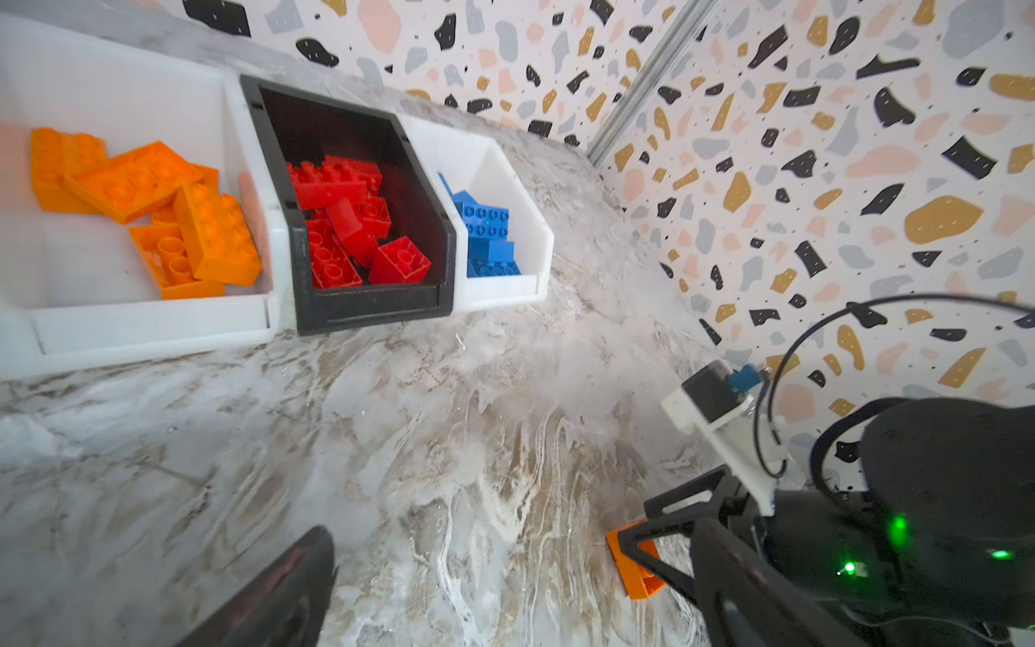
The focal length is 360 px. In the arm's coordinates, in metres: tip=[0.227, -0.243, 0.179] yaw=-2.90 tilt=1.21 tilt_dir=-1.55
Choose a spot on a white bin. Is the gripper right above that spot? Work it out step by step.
White bin: pixel (84, 311)
Where the gripper would land: (359, 614)
Gap right in the image: about -0.166 m
Gap up in the image: about 0.106 m
Image right, in the arm's axes = (cos(yaw), sin(yaw)) = (cos(-2.90), sin(-2.90)) = (-0.971, -0.239)
Image up, in the arm's axes = (-sin(yaw), cos(yaw)) = (0.239, -0.971)
Move = gap right * image right + gap up * image up = -0.166 * (-0.971, -0.239) + 0.106 * (0.239, -0.971) = (0.187, -0.063) m
Target = tip + move = (0.227, -0.243) + (0.187, -0.063) = (0.414, -0.306) m
Distance to move = sqrt(0.187^2 + (-0.063)^2) = 0.197 m
Lined up (within 0.02 m)? 0.197 >= 0.02, so no
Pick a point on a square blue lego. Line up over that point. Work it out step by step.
Square blue lego: pixel (490, 250)
Where the gripper would land: (359, 614)
Gap right in the image: about 0.044 m
Gap up in the image: about 0.265 m
Image right, in the arm's axes = (cos(yaw), sin(yaw)) = (cos(-2.90), sin(-2.90)) = (-0.971, -0.239)
Image up, in the arm's axes = (-sin(yaw), cos(yaw)) = (0.239, -0.971)
Move = gap right * image right + gap up * image up = 0.044 * (-0.971, -0.239) + 0.265 * (0.239, -0.971) = (0.021, -0.268) m
Target = tip + move = (0.227, -0.243) + (0.021, -0.268) = (0.248, -0.511) m
Distance to move = sqrt(0.021^2 + (-0.268)^2) = 0.269 m
Lined up before the move (within 0.02 m)? 0.269 >= 0.02, so no
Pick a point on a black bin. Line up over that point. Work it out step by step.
Black bin: pixel (307, 126)
Where the gripper would land: (359, 614)
Gap right in the image: about -0.132 m
Gap up in the image: about 0.304 m
Image right, in the arm's axes = (cos(yaw), sin(yaw)) = (cos(-2.90), sin(-2.90)) = (-0.971, -0.239)
Image up, in the arm's axes = (-sin(yaw), cos(yaw)) = (0.239, -0.971)
Move = gap right * image right + gap up * image up = -0.132 * (-0.971, -0.239) + 0.304 * (0.239, -0.971) = (0.201, -0.264) m
Target = tip + move = (0.227, -0.243) + (0.201, -0.264) = (0.428, -0.507) m
Distance to move = sqrt(0.201^2 + (-0.264)^2) = 0.332 m
Lined up before the move (within 0.02 m)? 0.332 >= 0.02, so no
